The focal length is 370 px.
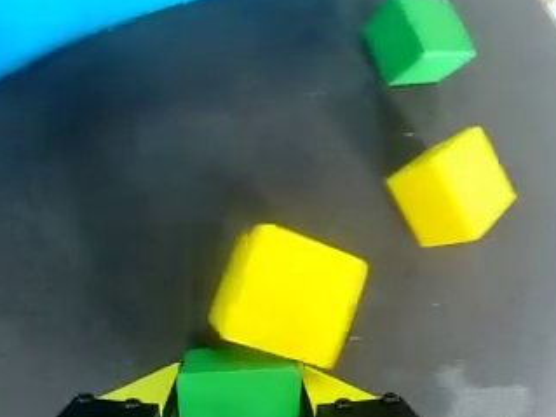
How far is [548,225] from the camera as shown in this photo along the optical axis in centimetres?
14.7

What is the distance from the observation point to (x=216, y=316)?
90 millimetres

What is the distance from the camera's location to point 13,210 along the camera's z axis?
0.098 meters

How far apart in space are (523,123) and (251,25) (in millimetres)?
140

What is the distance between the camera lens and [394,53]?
127 mm

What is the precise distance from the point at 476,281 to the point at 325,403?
9.0cm

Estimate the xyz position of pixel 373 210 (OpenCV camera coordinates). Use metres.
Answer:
(0.033, 0.000, 0.125)

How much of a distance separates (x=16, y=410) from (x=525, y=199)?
22.3 centimetres

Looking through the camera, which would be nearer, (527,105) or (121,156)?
(121,156)

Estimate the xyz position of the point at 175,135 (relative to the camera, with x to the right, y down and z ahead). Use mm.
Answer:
(-33, -24, 114)

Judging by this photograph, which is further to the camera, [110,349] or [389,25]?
[389,25]

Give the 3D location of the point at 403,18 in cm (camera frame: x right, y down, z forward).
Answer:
(4.7, -7.1, 11.9)

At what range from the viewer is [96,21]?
0.357 ft

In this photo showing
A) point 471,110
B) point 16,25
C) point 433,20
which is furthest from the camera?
point 471,110

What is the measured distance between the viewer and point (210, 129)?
0.117 m

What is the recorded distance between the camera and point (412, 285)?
12.3cm

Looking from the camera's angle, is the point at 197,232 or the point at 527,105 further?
the point at 527,105

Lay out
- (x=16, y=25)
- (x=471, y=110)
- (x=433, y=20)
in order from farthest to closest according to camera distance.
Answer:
(x=471, y=110), (x=433, y=20), (x=16, y=25)

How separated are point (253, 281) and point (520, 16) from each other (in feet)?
0.786

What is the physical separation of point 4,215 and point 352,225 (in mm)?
117

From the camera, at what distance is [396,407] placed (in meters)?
0.070

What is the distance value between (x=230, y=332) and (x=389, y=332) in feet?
0.208

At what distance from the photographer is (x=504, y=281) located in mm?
134
